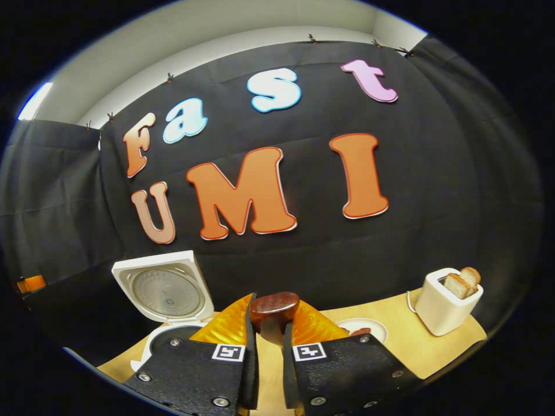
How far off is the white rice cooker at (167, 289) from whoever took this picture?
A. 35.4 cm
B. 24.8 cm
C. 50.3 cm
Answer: A.
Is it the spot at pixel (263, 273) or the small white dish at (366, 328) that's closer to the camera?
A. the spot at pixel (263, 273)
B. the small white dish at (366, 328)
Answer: B.
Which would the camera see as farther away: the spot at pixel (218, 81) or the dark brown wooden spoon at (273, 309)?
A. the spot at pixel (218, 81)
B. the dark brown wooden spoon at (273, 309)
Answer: A.
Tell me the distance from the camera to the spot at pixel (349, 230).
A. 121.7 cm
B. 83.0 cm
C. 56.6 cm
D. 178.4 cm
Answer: C.
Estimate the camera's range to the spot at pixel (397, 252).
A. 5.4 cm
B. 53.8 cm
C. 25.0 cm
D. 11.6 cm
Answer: B.
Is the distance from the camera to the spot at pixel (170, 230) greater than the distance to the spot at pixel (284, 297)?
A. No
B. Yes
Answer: B.
